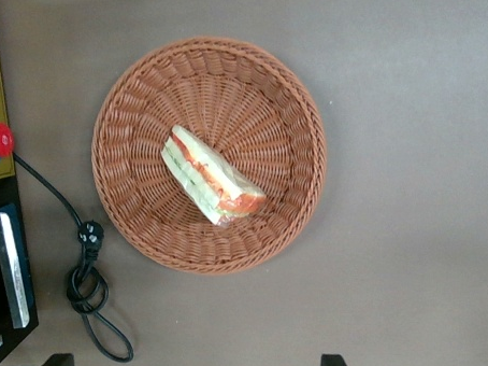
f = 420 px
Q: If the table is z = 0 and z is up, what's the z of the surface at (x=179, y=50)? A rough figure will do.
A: 6 cm
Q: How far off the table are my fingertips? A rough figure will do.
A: 43 cm
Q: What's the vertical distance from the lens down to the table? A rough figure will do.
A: 58 cm
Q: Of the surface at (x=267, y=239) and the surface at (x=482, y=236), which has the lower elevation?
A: The surface at (x=482, y=236)
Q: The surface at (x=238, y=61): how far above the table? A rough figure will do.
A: 4 cm
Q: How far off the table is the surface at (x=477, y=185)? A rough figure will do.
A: 0 cm
